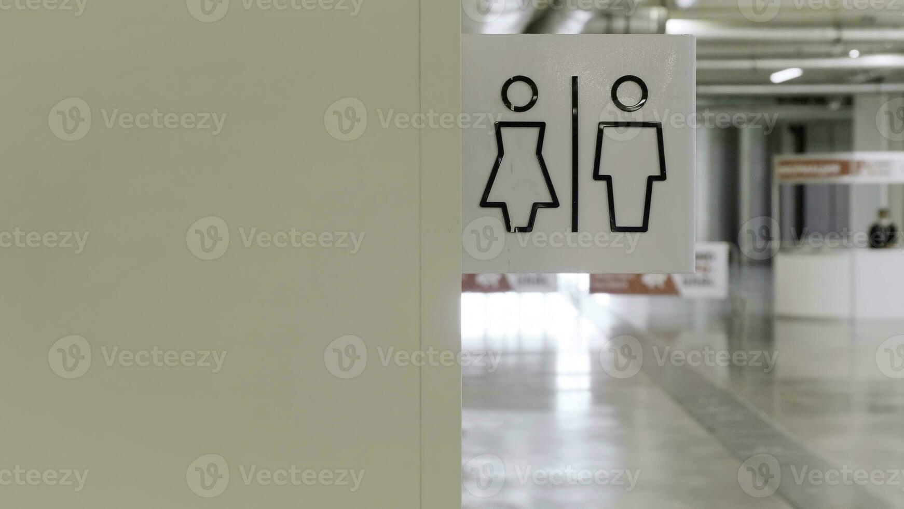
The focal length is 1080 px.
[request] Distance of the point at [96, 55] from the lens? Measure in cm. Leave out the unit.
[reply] 81.2
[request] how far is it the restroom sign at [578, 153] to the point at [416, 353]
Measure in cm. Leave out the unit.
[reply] 23.1
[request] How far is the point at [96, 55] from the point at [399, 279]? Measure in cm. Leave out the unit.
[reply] 28.4
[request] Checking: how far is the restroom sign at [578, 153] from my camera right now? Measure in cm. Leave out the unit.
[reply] 90.6
